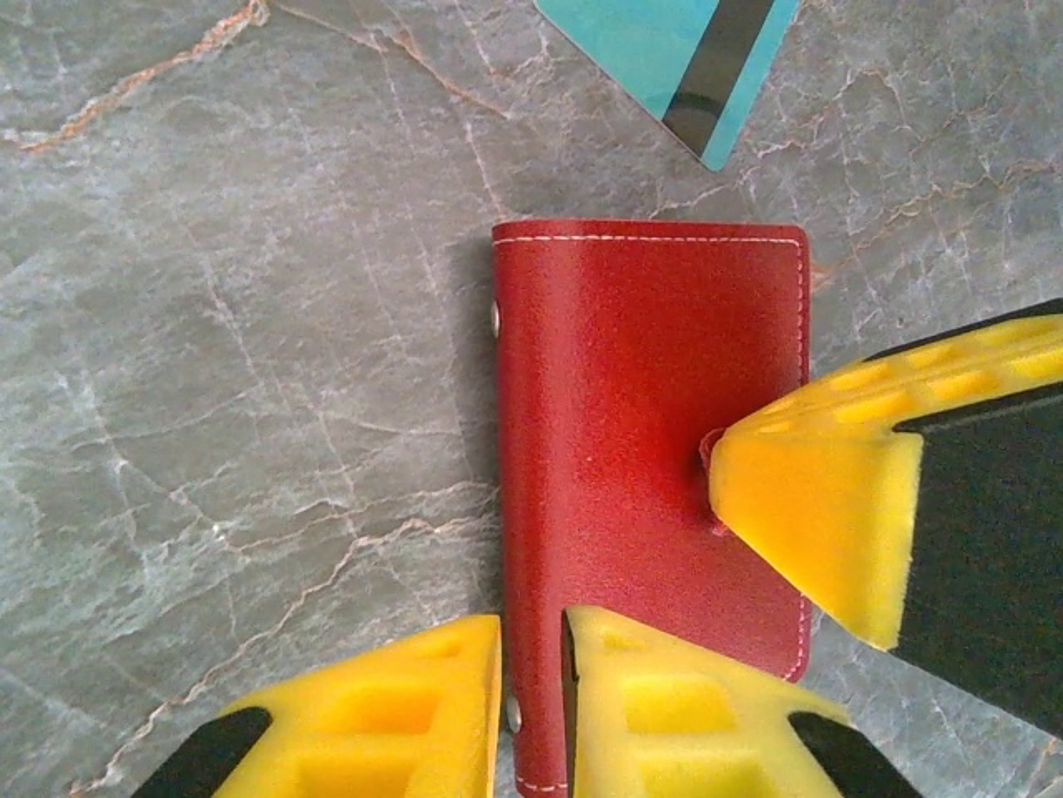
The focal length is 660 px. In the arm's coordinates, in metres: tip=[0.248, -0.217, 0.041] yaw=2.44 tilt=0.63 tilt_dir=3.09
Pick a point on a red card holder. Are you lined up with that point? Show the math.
Red card holder: pixel (648, 333)
Going straight down, the gripper lands at: (448, 577)
Error right in the image ≈ 0.035 m
Error up in the image ≈ 0.044 m
Image right, in the arm's axes = (cos(yaw), sin(yaw)) = (cos(2.44), sin(2.44)) = (-0.764, 0.645)
Image up, in the arm's axes = (-sin(yaw), cos(yaw)) = (-0.645, -0.764)
Move = error right × image right + error up × image up = 0.035 × (-0.764, 0.645) + 0.044 × (-0.645, -0.764) = (-0.055, -0.011) m
New position = tip + move = (0.248, -0.217) + (-0.055, -0.011) = (0.193, -0.228) m
Distance to move = √((-0.055)² + (-0.011)²) = 0.056 m
Lined up (within 0.02 m)? 0.056 ≥ 0.02, so no
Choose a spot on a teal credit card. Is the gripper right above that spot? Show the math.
Teal credit card: pixel (691, 59)
Going straight down, the gripper lands at: (448, 577)
Error right in the image ≈ 0.056 m
Error up in the image ≈ 0.101 m
Image right, in the arm's axes = (cos(yaw), sin(yaw)) = (cos(2.44), sin(2.44)) = (-0.764, 0.645)
Image up, in the arm's axes = (-sin(yaw), cos(yaw)) = (-0.645, -0.764)
Move = error right × image right + error up × image up = 0.056 × (-0.764, 0.645) + 0.101 × (-0.645, -0.764) = (-0.108, -0.041) m
New position = tip + move = (0.248, -0.217) + (-0.108, -0.041) = (0.140, -0.258) m
Distance to move = √((-0.108)² + (-0.041)²) = 0.116 m
Lined up (within 0.02 m)? 0.116 ≥ 0.02, so no
